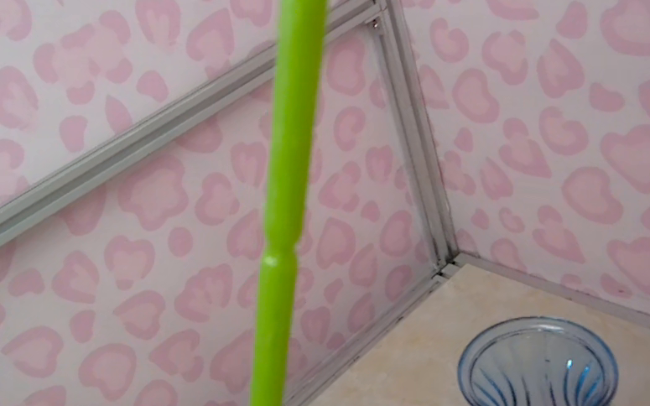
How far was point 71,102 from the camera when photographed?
580 millimetres

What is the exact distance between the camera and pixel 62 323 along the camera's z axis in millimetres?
614

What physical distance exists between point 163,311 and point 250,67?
0.994 feet

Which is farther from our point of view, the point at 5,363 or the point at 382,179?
the point at 382,179

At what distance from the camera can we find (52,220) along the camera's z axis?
58.7 centimetres

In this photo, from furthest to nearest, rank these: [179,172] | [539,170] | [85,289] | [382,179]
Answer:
[382,179], [539,170], [179,172], [85,289]

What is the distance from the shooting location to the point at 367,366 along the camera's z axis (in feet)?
2.524

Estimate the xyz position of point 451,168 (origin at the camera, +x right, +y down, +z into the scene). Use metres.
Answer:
(0.180, -0.046, 0.870)

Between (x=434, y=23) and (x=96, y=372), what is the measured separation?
0.595 metres

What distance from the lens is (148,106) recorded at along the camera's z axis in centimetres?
63.2

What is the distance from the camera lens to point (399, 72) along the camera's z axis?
0.815 metres

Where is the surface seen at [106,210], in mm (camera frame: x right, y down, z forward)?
(-256, 10, 622)

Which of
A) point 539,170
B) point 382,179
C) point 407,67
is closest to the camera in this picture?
point 539,170

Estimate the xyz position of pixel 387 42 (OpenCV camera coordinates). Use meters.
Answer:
(0.079, -0.203, 0.797)

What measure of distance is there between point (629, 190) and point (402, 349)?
32.2 centimetres

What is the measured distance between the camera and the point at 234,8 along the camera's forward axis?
67.5cm

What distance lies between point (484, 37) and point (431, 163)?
21.4 centimetres

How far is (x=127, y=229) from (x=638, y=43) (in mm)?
561

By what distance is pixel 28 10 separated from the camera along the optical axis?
1.773 feet

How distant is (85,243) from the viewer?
2.015 feet

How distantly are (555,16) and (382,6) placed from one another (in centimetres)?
22.1

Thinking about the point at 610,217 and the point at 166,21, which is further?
the point at 610,217

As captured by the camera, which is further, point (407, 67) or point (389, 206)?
point (389, 206)
